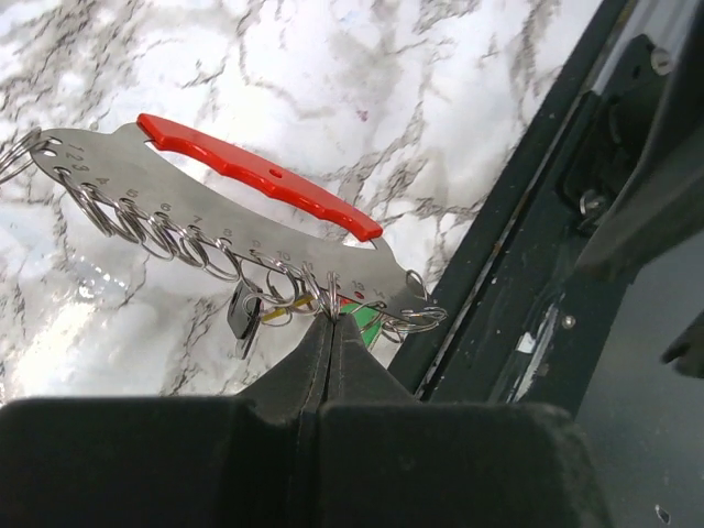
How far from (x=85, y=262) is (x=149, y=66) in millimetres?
111

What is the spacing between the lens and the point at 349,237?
0.886 ft

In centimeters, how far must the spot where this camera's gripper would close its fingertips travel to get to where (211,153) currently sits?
9.1

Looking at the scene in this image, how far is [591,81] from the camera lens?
37.7 centimetres

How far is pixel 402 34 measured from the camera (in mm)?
300

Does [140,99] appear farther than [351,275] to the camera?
Yes

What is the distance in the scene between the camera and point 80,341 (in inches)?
8.28

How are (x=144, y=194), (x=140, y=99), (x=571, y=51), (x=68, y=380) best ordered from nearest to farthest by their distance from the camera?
(x=144, y=194), (x=68, y=380), (x=140, y=99), (x=571, y=51)

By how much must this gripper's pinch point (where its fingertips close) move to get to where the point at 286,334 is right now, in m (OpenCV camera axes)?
(-0.034, 0.020, 0.102)

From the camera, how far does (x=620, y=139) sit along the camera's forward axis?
0.36 meters

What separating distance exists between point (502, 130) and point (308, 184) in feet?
0.62

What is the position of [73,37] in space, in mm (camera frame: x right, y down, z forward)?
(-145, -119, 219)

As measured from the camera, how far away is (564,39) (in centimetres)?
36.6

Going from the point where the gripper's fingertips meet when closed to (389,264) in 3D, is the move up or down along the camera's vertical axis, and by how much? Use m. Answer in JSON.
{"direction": "up", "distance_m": 0.021}

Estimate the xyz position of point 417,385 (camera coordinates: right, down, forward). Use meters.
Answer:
(0.042, 0.078, 0.289)

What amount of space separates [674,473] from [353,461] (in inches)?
18.70

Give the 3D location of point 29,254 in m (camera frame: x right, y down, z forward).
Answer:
(-0.157, -0.007, 0.205)

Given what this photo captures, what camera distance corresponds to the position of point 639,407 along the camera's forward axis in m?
0.36

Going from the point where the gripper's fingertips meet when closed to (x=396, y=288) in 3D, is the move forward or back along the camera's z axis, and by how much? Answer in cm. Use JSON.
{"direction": "forward", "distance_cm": 1.9}

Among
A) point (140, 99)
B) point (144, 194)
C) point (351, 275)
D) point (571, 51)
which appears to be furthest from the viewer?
point (571, 51)

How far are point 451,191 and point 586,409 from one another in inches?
8.09

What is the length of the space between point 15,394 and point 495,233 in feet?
0.99

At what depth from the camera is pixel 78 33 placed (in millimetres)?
220

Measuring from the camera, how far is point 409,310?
0.562 ft

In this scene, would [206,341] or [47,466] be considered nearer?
[47,466]

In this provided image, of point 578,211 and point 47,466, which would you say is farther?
point 578,211

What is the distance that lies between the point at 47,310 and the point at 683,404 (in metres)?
0.49
